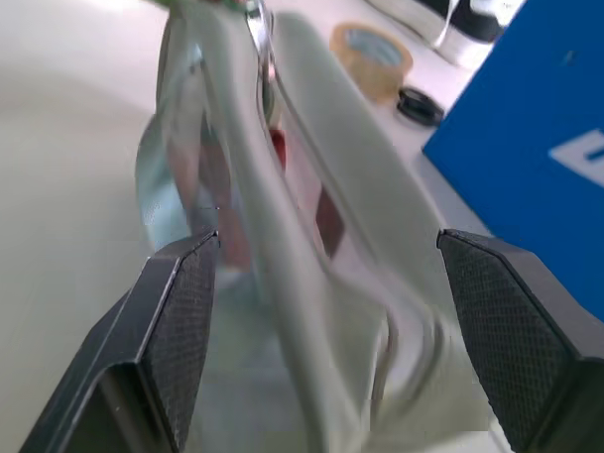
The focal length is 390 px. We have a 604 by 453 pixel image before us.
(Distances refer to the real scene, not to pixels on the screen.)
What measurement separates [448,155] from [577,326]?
36.8cm

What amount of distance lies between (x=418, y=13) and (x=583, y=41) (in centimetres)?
36.1

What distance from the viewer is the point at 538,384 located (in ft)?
0.213

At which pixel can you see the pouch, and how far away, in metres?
(306, 284), 0.106 metres

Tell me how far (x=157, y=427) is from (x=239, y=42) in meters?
0.148

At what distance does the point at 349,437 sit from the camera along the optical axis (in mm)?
89

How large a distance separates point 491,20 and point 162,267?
0.650m

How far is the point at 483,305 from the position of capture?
81 mm

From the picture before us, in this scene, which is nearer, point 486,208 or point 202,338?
point 202,338

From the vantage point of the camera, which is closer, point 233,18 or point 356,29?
point 233,18

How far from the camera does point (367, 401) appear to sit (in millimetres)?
95

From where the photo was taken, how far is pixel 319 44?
20.8cm

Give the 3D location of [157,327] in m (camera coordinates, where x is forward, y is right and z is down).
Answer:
(0.062, -0.023, 0.016)

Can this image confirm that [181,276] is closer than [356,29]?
Yes

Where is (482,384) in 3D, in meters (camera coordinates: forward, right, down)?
(0.081, 0.037, 0.032)

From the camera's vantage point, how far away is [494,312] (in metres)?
0.077

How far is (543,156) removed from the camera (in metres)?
0.327

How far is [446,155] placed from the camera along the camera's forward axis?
15.93 inches
